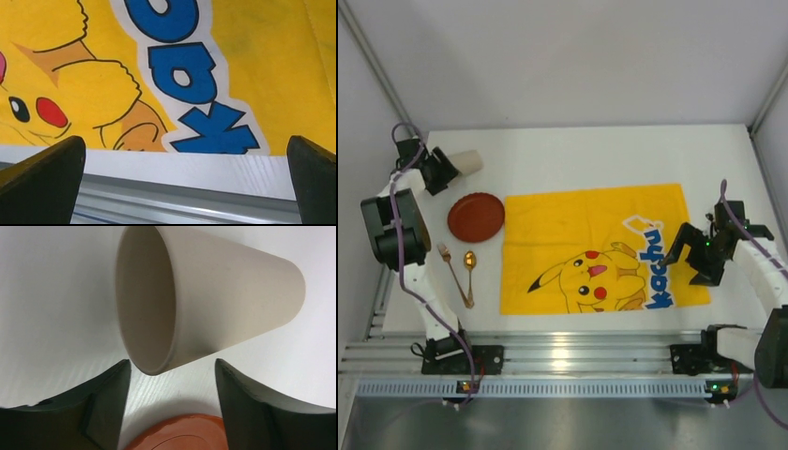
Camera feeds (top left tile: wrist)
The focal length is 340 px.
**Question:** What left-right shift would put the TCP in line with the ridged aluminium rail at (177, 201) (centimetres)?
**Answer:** 1.2 centimetres left.

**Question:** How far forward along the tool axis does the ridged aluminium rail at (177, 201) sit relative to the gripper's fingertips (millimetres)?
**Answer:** 54 millimetres.

